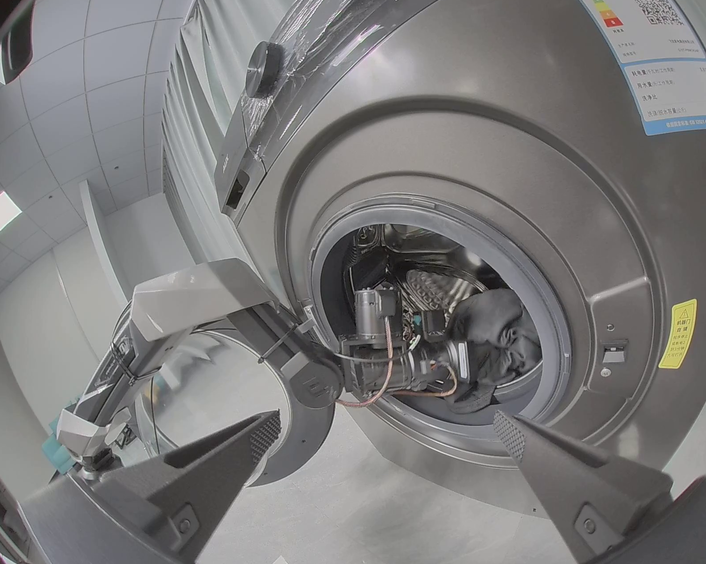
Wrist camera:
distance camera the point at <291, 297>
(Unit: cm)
Somewhere near 39.6 cm.
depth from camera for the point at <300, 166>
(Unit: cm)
Maybe 22.5 cm.
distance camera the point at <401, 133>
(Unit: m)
Maybe 0.144 m.
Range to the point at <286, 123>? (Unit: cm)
20.1 cm.
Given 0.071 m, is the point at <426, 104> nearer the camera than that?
No
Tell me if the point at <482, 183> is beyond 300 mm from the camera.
No
